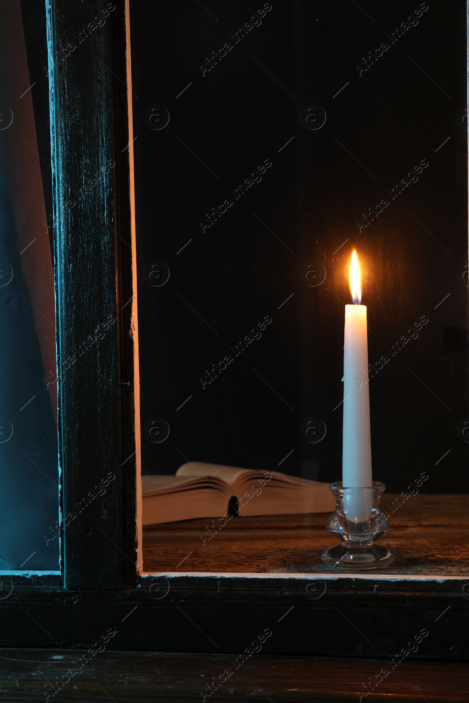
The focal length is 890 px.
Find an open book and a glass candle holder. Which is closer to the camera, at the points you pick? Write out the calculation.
Open book: pixel (229, 491), depth ≈ 91.4 cm
Glass candle holder: pixel (357, 529), depth ≈ 76.4 cm
Compare the depths: 76.4 < 91.4
Answer: glass candle holder
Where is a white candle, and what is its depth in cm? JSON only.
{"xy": [356, 407], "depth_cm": 75.7}
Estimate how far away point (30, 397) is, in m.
0.80
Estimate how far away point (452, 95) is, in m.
0.93
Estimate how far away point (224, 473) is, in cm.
93.3
